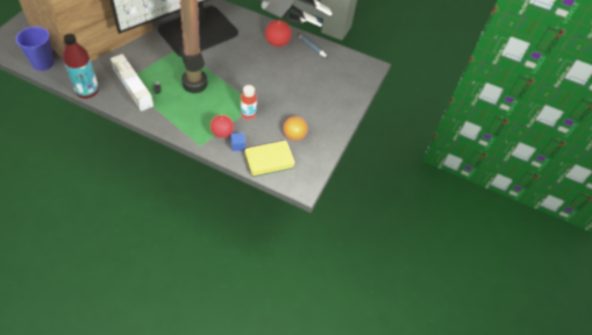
Query: What's the camera depth reading for the cup near (38, 54)?
Result: Around 4.9 feet.
Query: What depth would a depth sensor at the camera report for the point at (287, 30)?
Result: Estimated at 5.4 feet.
Query: From where the camera stands, is the bottle near (248, 102) or the point at (33, 162) closer?
Result: Going with the bottle near (248, 102).
Query: i need the depth for the point at (85, 113)
Result: It's 8.7 feet away.
Query: From this vantage point, how far off is the point at (416, 185)?
Result: Depth: 8.4 feet.
